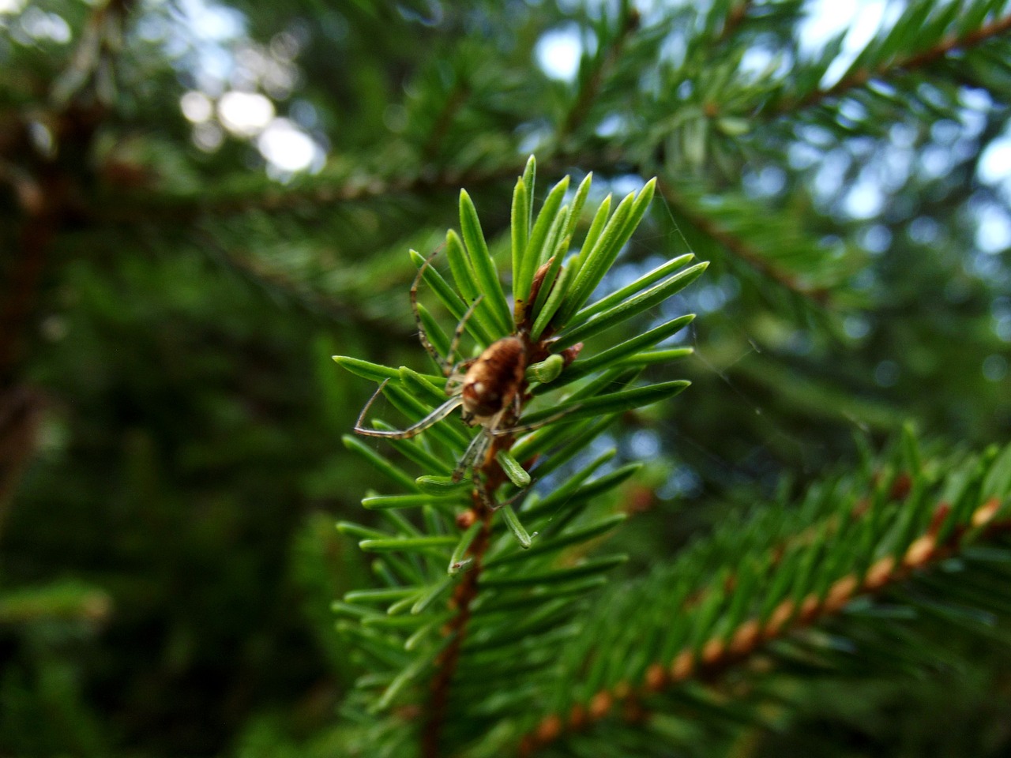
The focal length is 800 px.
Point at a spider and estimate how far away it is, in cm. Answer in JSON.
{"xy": [468, 389], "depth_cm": 6.0}
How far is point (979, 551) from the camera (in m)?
0.084
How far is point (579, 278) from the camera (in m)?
0.061
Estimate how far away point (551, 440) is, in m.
0.072
